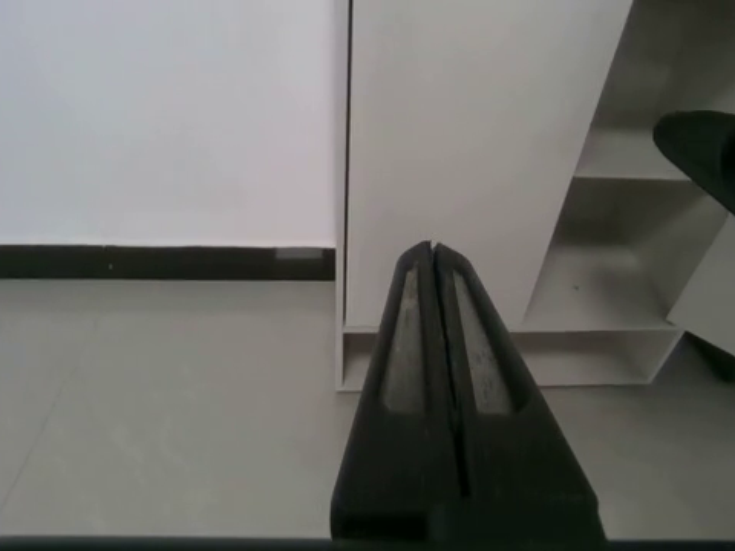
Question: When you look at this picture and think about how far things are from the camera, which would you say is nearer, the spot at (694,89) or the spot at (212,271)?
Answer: It looks like the spot at (694,89) is nearer.

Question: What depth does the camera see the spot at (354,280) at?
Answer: It's 49.3 cm away.

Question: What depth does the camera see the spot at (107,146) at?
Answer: I'd estimate 62.4 cm.

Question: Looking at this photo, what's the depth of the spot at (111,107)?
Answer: Somewhere near 59.7 cm.

